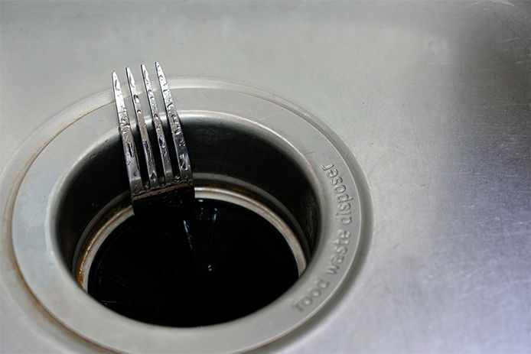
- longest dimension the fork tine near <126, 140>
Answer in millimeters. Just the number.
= 45
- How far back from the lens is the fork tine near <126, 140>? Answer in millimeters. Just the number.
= 292
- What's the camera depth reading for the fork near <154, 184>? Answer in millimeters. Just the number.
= 298
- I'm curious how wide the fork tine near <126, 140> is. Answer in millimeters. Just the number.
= 4
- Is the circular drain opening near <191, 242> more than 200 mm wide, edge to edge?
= No.
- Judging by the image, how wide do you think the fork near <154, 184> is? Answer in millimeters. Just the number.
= 22
